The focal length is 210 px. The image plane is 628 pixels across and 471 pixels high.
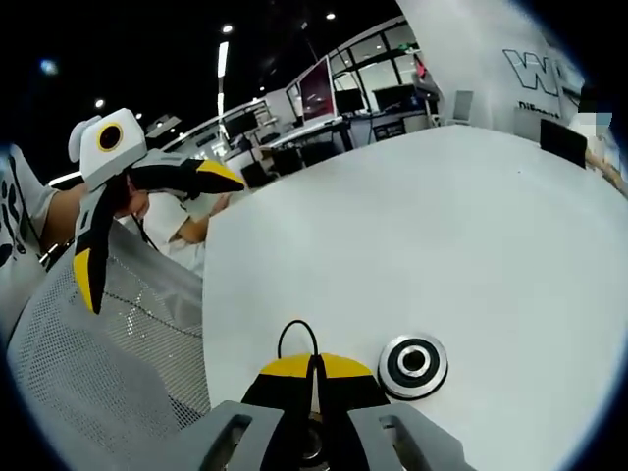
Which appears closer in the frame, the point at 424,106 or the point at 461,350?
the point at 461,350

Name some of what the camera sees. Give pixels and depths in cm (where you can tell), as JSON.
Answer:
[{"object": "wheel", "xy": [412, 362], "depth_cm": 9.7}, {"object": "ring", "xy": [297, 339]}]

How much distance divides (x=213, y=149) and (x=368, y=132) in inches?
133.62

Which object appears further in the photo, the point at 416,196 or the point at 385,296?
the point at 416,196

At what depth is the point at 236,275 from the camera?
0.25 metres

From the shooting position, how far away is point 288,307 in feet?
0.61

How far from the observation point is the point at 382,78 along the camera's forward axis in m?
2.47

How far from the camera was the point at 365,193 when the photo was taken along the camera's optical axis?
12.99 inches

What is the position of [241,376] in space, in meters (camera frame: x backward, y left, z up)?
(-0.138, 0.060, -0.103)

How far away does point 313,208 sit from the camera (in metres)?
0.34

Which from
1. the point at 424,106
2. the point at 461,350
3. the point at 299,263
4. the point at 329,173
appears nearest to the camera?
the point at 461,350

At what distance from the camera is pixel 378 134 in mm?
1753

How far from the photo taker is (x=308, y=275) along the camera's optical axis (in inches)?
8.42

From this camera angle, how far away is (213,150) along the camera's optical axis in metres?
3.61

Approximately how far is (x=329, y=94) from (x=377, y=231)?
22.29 inches

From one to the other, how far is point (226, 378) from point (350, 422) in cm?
13.8

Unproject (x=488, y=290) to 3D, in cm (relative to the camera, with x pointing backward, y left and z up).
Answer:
(-12.6, -14.4, -3.4)

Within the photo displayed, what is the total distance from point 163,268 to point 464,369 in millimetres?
352
